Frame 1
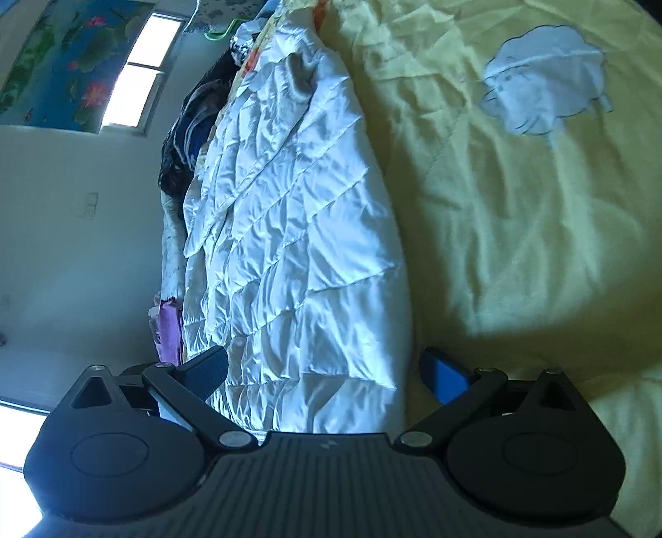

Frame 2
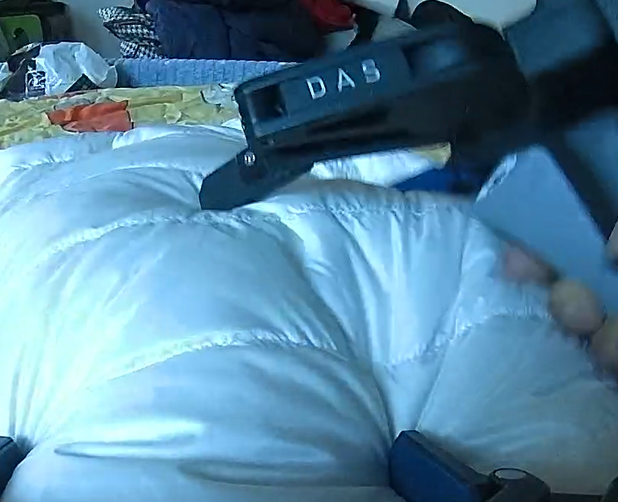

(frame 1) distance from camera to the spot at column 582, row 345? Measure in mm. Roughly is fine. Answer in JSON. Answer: {"answer_mm": 79}
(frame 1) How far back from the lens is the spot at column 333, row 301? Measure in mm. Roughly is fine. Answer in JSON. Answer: {"answer_mm": 182}
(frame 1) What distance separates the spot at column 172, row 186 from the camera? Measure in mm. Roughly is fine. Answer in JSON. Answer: {"answer_mm": 1114}
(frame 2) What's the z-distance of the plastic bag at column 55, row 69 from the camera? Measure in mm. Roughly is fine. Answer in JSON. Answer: {"answer_mm": 711}
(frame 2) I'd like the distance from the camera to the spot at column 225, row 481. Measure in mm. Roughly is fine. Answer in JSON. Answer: {"answer_mm": 102}
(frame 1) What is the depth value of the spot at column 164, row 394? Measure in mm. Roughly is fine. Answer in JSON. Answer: {"answer_mm": 70}
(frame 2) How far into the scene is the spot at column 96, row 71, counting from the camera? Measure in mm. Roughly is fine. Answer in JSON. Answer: {"answer_mm": 737}
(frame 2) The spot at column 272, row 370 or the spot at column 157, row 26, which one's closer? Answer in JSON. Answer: {"answer": "spot at column 272, row 370"}
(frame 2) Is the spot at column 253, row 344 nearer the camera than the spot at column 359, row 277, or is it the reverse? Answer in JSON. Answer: {"answer": "spot at column 253, row 344"}
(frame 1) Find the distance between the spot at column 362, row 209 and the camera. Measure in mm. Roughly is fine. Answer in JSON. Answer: {"answer_mm": 173}
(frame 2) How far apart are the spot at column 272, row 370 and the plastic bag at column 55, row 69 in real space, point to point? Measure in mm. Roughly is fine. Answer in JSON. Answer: {"answer_mm": 737}
